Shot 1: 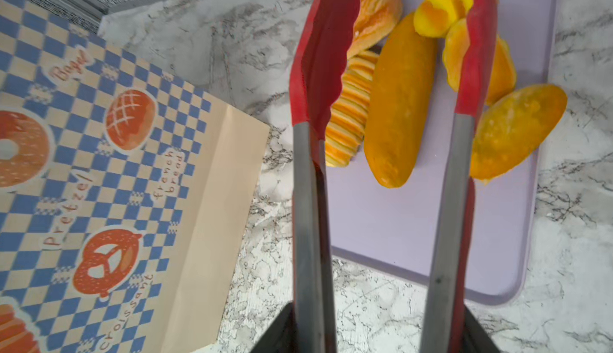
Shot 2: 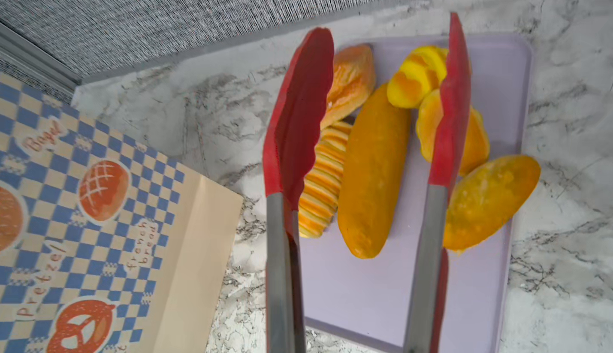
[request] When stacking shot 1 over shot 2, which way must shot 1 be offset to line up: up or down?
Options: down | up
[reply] down
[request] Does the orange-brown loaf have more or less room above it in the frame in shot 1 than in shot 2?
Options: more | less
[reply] less
